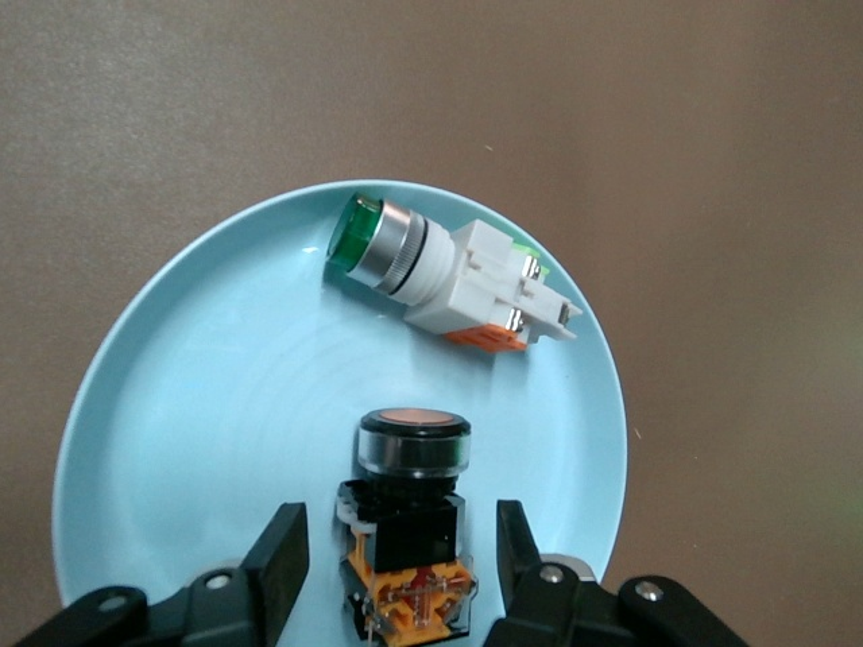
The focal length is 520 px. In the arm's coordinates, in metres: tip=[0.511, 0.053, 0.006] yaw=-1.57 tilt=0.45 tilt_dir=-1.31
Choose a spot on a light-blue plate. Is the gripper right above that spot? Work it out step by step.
Light-blue plate: at (204, 406)
Spot straight below the gripper: (403, 526)
Offset right in the image ≈ -0.057 m
Offset up in the image ≈ 0.041 m
Image right, in the arm's axes = (cos(yaw), sin(yaw)) = (cos(-1.57), sin(-1.57)) = (0.001, -1.000)
Image up, in the arm's axes = (-sin(yaw), cos(yaw)) = (1.000, 0.001)
Move = offset right · image right + offset up · image up = -0.057 · (0.001, -1.000) + 0.041 · (1.000, 0.001) = (0.041, 0.057) m
Target = tip + move = (0.511, 0.053) + (0.041, 0.057) = (0.552, 0.110) m
Length of the move = √(0.041² + 0.057²) = 0.070 m
Lined up (within 0.02 m)? 0.070 ≥ 0.02, so no
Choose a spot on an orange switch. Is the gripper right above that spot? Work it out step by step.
Orange switch: at (411, 506)
Spot straight below the gripper: (403, 526)
Offset right in the image ≈ -0.002 m
Offset up in the image ≈ 0.010 m
Image right, in the arm's axes = (cos(yaw), sin(yaw)) = (cos(-1.57), sin(-1.57)) = (0.001, -1.000)
Image up, in the arm's axes = (-sin(yaw), cos(yaw)) = (1.000, 0.001)
Move = offset right · image right + offset up · image up = -0.002 · (0.001, -1.000) + 0.010 · (1.000, 0.001) = (0.010, 0.002) m
Target = tip + move = (0.511, 0.053) + (0.010, 0.002) = (0.521, 0.055) m
Length of the move = √(0.010² + 0.002²) = 0.010 m
Lined up (within 0.02 m)? 0.010 < 0.02, so yes
